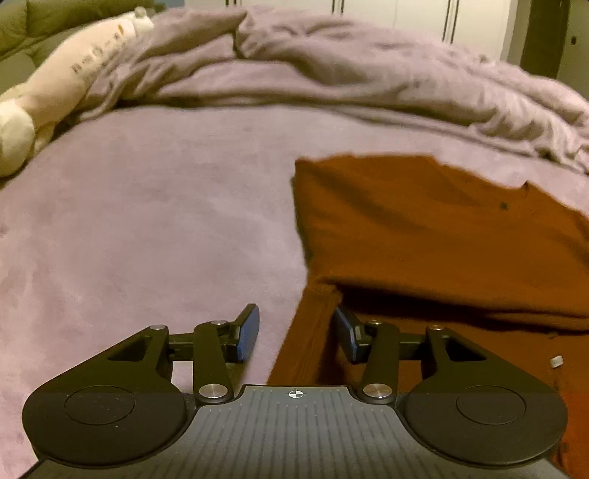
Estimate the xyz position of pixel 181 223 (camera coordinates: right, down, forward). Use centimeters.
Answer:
(-10.3, -1.5, 24.0)

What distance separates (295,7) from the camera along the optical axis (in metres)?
1.459

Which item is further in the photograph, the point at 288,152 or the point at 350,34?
the point at 350,34

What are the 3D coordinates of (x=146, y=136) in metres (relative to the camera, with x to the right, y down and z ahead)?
(-0.229, -0.160, 0.370)

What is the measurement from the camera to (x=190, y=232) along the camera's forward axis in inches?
9.15

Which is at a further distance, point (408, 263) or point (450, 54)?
point (450, 54)

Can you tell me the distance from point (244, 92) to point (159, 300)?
15.57 inches

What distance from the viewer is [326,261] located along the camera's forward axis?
0.178 metres

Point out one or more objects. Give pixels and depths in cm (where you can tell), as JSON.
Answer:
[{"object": "cream plush toy", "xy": [59, 85]}, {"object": "small dark button", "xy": [503, 206], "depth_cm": 25.6}, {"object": "bed", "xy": [145, 227], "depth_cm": 23.4}, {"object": "rumpled mauve duvet", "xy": [350, 74], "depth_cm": 40.6}, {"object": "rust-brown sweater", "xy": [443, 235], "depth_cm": 19.5}]

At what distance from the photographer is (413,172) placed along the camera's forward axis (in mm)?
286

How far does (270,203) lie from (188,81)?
14.84 inches

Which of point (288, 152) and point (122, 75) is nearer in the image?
point (288, 152)

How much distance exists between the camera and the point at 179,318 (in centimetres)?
17.5

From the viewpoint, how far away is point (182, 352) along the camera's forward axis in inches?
3.51

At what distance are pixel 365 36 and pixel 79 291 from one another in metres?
0.803

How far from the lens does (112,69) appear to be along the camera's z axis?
1.419ft

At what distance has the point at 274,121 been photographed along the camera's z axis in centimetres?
39.6

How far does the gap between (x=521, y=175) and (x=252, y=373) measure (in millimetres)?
479
